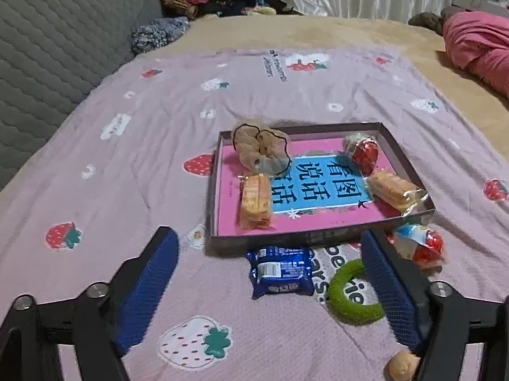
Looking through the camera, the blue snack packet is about 30.5 centimetres away.
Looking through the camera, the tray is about 44.3 centimetres away.
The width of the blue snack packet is 7.1 centimetres.
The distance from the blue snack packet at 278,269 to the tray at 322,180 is 17.8 centimetres.
